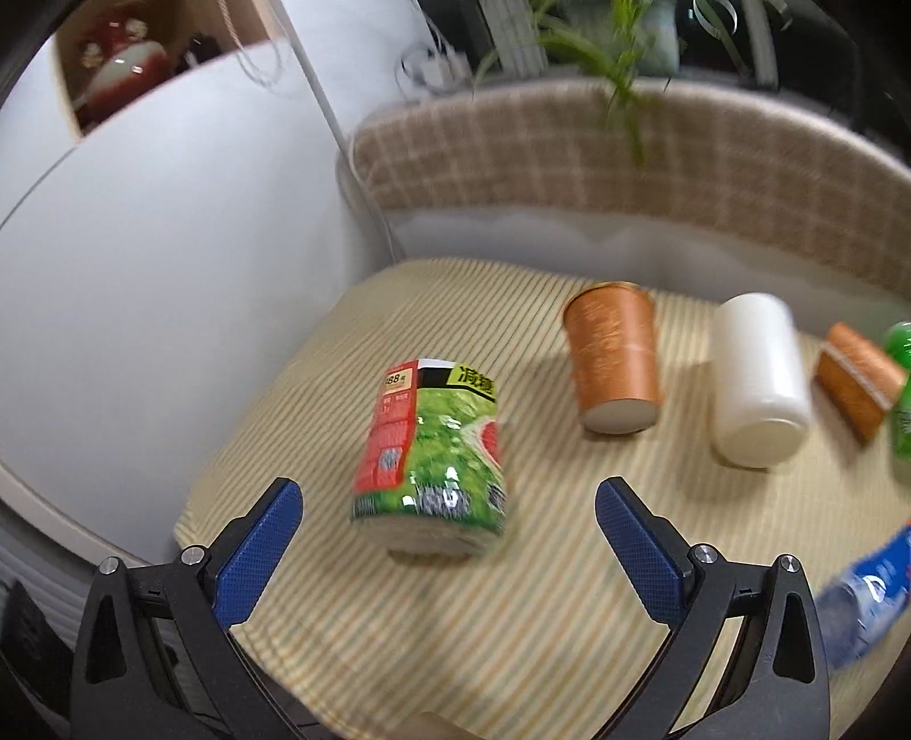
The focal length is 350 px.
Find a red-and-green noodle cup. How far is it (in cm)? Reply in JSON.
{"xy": [433, 456], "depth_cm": 15.5}
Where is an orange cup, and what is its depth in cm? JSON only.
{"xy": [615, 359], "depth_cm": 18.4}
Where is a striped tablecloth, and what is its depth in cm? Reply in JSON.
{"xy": [513, 627], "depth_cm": 15.4}
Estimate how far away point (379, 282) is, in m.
0.436
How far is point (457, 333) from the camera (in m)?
0.324
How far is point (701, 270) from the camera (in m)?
0.271
